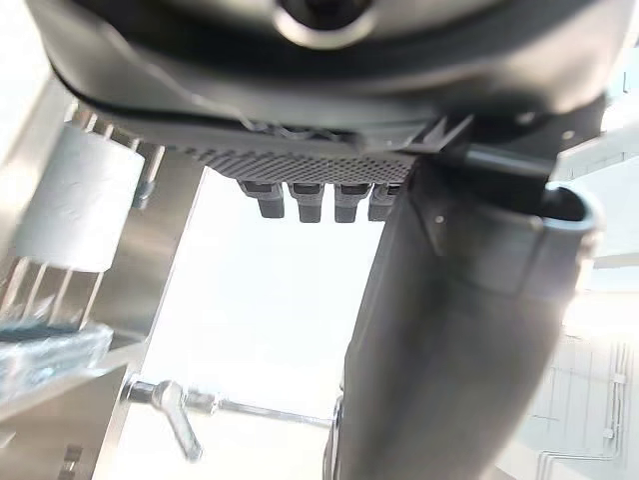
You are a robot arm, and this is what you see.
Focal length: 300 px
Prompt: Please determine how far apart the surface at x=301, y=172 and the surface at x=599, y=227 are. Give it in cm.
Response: 6.0

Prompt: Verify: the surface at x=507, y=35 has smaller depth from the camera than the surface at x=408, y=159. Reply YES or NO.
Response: YES

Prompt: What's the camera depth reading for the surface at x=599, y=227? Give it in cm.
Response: 4.4

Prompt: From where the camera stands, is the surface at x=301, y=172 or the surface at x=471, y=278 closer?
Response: surface at x=471, y=278

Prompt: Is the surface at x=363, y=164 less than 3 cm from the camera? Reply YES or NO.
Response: NO

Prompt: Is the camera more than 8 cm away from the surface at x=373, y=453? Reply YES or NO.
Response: NO

